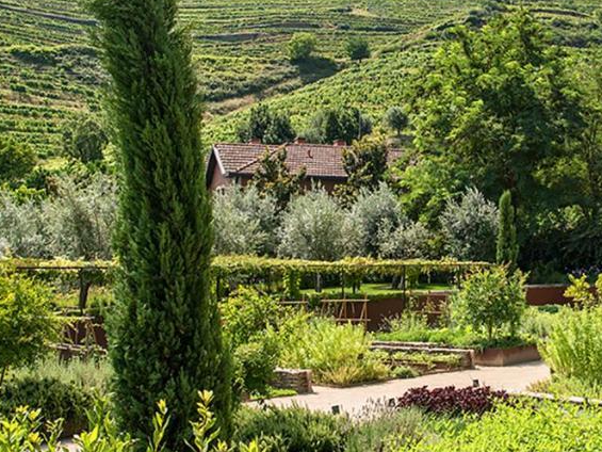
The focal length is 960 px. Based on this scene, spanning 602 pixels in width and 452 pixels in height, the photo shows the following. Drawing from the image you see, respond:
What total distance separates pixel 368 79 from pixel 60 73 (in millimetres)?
23115

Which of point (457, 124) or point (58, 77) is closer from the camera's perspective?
point (457, 124)

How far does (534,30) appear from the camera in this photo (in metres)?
33.2

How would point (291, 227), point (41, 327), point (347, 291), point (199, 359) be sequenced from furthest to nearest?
point (291, 227) → point (347, 291) → point (41, 327) → point (199, 359)

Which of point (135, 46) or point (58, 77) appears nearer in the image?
point (135, 46)

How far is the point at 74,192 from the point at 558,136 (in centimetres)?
1542

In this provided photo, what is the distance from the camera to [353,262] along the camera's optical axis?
2184 cm

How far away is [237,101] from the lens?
78.8 meters

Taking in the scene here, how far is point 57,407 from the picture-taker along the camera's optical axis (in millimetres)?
11156

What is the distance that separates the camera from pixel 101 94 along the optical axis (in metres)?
7.88

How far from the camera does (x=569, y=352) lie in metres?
12.0

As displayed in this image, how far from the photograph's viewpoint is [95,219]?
28.5 m

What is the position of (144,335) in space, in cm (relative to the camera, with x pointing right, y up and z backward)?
(-117, -83, -751)

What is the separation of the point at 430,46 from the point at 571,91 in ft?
158

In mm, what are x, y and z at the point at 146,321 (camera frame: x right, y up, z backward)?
(-1149, -726, -7489)

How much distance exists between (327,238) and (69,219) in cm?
759

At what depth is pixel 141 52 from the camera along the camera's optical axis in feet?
25.2

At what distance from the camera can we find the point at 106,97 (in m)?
7.79

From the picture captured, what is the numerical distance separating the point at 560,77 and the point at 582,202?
440 cm

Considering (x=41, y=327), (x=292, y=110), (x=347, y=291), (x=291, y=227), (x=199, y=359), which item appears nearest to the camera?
(x=199, y=359)

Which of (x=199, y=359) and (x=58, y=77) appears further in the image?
(x=58, y=77)

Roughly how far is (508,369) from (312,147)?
35.1m

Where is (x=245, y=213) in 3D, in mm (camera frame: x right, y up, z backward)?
(-1765, 394, -32185)
